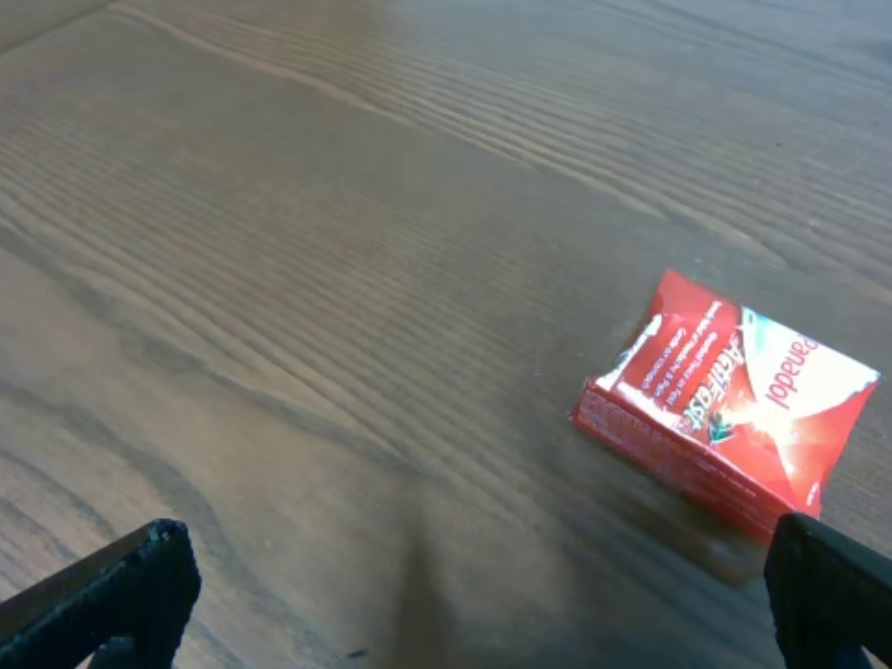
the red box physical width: 7.5 centimeters
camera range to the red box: 20.3 centimeters
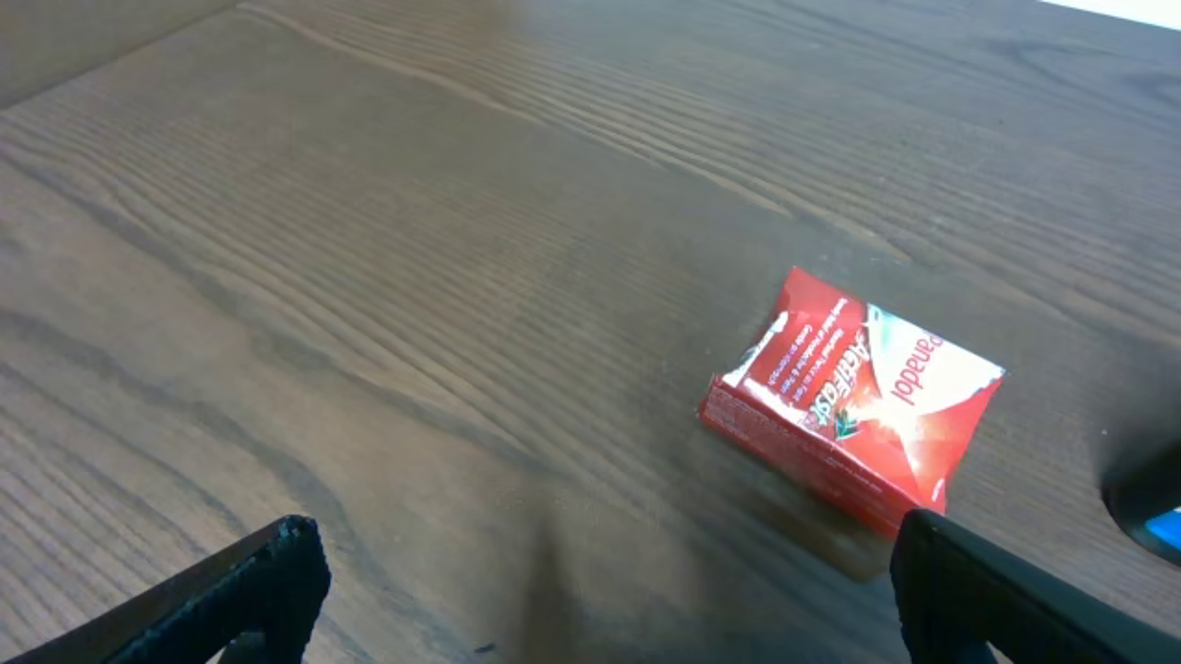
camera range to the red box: 20.3 centimeters
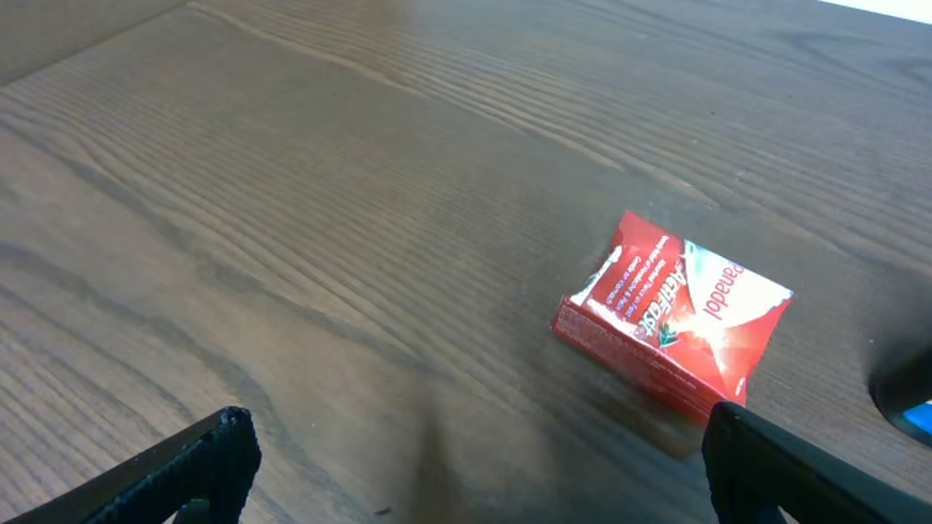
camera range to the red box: 20.3 centimeters
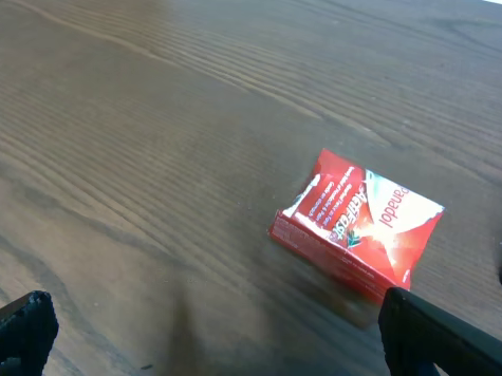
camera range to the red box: 20.3 centimeters
